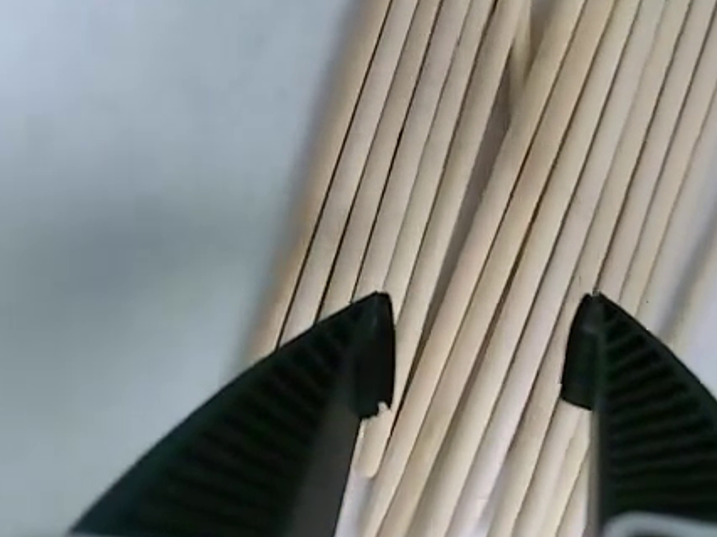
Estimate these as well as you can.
In this image, the depth of point (63, 345) is roughly 6.9 in.
From where the picture was taken, the chopsticks at (566, 155) are about 6.8 in away.
Point (194, 366) is at a depth of 7.0 in.
A straight line from the chopsticks at (566, 155) to point (335, 307) would be 2.5 in long.
The scene depth at point (27, 396) is 6.9 in.
The actual distance between point (27, 396) and point (194, 366) is close to 1.4 in.
Looking through the camera, point (179, 83) is about 6.8 in away.
For point (610, 443) versus point (335, 307), closer to the camera is point (610, 443).
